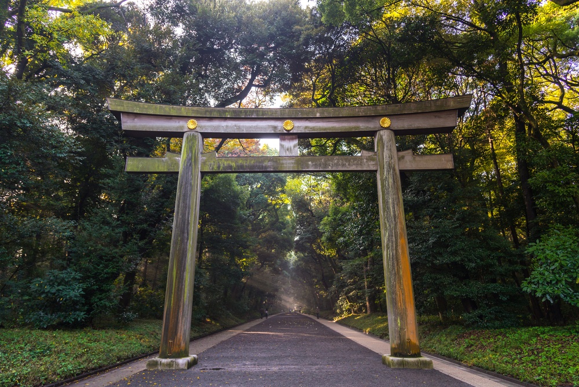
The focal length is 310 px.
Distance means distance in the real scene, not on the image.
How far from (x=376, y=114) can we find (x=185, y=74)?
1034cm

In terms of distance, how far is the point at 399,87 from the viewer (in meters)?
13.3

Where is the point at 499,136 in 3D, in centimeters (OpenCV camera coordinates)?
(920, -249, 1342)

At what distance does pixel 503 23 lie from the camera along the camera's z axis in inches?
351

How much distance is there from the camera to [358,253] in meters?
21.2

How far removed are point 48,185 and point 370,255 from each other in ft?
42.5

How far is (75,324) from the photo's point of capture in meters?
9.27

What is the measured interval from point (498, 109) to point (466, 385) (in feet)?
29.0

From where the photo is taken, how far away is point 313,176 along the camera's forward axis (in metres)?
23.7

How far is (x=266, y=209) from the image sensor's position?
27.6 metres

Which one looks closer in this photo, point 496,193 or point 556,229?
point 556,229

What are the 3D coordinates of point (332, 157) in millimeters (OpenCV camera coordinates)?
(958, -801, 6910)

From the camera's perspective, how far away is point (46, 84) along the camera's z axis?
1036 cm

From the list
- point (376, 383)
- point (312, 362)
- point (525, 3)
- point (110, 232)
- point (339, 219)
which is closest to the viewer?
point (376, 383)

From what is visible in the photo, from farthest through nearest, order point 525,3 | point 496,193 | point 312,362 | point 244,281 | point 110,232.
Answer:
1. point 244,281
2. point 496,193
3. point 110,232
4. point 525,3
5. point 312,362

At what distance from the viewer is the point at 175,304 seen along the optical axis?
602 centimetres

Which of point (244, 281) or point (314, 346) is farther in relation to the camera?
point (244, 281)

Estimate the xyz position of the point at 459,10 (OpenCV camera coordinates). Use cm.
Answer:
(610, -657, 1102)

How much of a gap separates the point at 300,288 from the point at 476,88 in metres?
45.9

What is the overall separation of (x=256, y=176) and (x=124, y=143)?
1483 cm

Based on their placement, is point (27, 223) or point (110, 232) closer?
point (27, 223)

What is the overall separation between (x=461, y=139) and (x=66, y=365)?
1409 centimetres

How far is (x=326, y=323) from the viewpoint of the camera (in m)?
25.4
